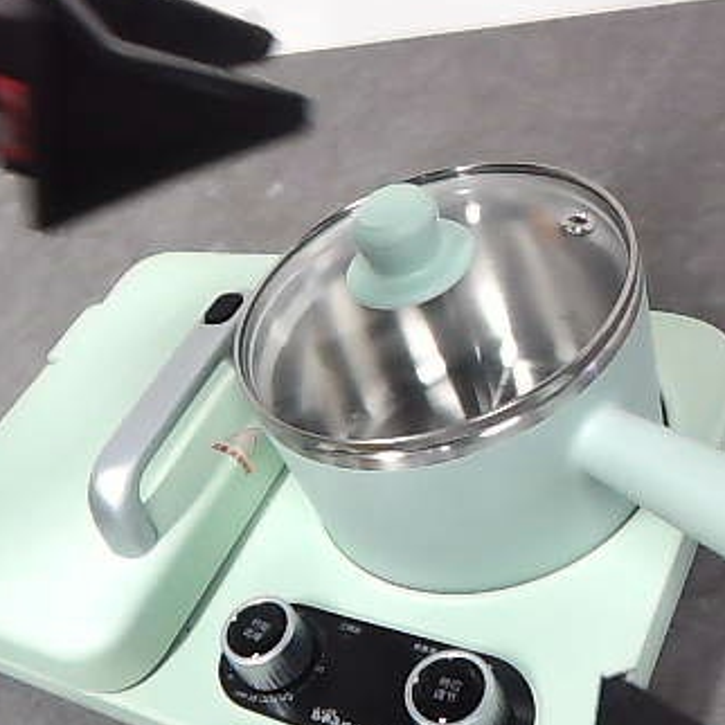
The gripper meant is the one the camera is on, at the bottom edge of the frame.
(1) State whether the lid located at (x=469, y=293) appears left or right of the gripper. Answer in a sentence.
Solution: The lid located at (x=469, y=293) is positioned to the gripper's right.
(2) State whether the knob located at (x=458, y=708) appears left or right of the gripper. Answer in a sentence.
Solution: The knob located at (x=458, y=708) is positioned to the gripper's right.
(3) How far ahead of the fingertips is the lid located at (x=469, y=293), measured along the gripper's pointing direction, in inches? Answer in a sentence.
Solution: The approach depth from the fingertips to the lid located at (x=469, y=293) is about 10.2 inches.
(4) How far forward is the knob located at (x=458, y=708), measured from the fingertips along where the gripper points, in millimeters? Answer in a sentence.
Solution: In the gripper's forward direction, the gap from the tips to the knob located at (x=458, y=708) measures 191 millimeters.
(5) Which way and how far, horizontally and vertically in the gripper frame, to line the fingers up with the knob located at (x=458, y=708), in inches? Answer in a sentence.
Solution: Aligning the claw with the knob located at (x=458, y=708) in the gripper's own frame takes 2.3 inches right and 5.1 inches down.
